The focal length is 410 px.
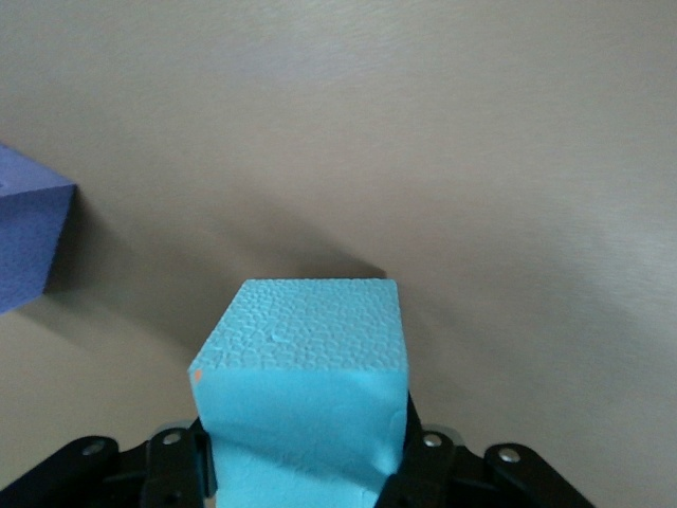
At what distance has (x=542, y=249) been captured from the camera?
15.3cm

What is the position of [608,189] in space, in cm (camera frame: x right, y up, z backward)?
(9.5, 2.4, -14.4)

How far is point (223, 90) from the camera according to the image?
14.8cm

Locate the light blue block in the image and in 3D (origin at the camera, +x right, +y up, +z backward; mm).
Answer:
(300,372), at (-11, -30, -109)

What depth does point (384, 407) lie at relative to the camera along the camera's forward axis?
111mm

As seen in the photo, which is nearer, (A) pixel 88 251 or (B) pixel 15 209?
(B) pixel 15 209

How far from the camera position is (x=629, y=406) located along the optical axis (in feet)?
0.555

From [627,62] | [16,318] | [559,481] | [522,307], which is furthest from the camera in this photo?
[16,318]

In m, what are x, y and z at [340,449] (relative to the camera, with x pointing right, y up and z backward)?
(0.000, -0.054, -0.116)

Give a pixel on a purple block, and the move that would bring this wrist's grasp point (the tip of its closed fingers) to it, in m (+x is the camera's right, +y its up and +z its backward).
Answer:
[26, 245], offset (-0.113, 0.068, 0.005)

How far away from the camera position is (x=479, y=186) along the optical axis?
0.149 metres

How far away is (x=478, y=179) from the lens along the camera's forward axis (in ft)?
0.486

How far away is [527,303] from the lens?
161mm

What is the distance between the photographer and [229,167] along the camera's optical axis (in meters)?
0.157

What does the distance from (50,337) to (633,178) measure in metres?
0.255

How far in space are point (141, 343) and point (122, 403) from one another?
3.9 centimetres

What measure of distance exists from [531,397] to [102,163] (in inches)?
7.95

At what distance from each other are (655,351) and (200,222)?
0.618 feet

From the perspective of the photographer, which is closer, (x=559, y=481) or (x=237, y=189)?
(x=559, y=481)
